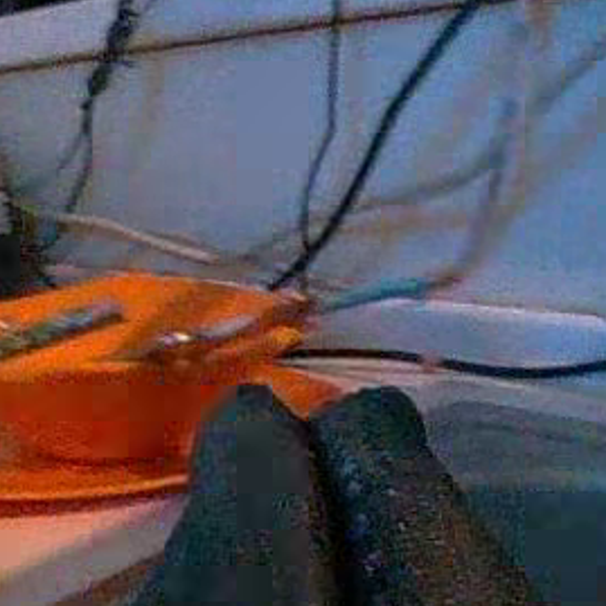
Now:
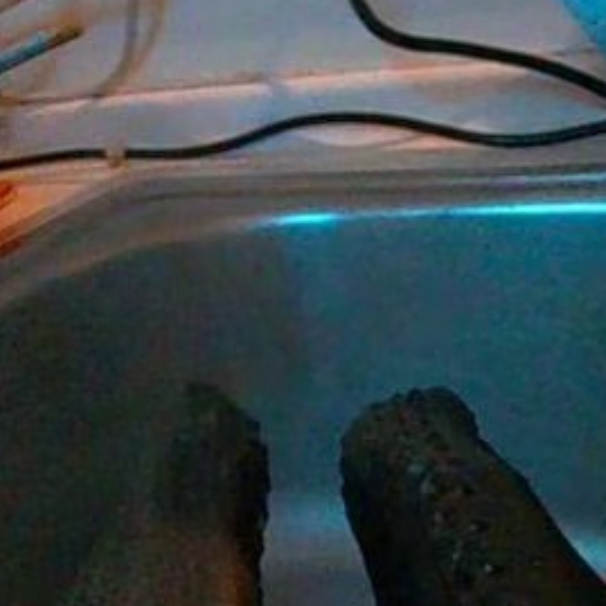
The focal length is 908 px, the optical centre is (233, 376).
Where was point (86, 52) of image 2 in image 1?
[419, 254]
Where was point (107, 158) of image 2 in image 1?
[421, 363]
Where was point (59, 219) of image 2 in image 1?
hidden
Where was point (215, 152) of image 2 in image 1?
[534, 376]
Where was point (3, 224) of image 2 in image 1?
hidden
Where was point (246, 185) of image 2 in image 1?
[581, 432]
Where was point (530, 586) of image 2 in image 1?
on the gripper
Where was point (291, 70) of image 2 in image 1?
out of view
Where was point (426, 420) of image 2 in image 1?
on the gripper
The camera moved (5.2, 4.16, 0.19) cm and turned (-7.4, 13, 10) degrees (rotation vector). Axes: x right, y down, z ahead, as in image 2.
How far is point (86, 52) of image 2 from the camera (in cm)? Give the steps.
Same point in image 1: (419, 254)
Lens distortion: small
Corrected for the turn = (419, 254) rotated by (7.4, -13, -10) degrees = (179, 122)
Shift in x = 179 − 86 = 93 px
Pixels from centre = 179 − 233 = -54 px
Depth = (focal length × move right − pixels from centre × move ahead) / shift = (908 × 5.2 − (-54) × 0.19) / 93 = (4721.6 − (-10.26)) / 93 = 4731.86 / 93 = 50.9 cm
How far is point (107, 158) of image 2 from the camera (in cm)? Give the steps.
Same point in image 1: (421, 363)
Lens distortion: small
Corrected for the turn = (421, 363) rotated by (7.4, -13, -10) degrees = (199, 232)
Shift in x = 199 − 107 = 92 px
Pixels from centre = 199 − 233 = -34 px
Depth = (focal length × move right − pixels from centre × move ahead) / shift = (908 × 5.2 − (-34) × 0.19) / 92 = (4721.6 − (-6.46)) / 92 = 4728.06 / 92 = 51.4 cm
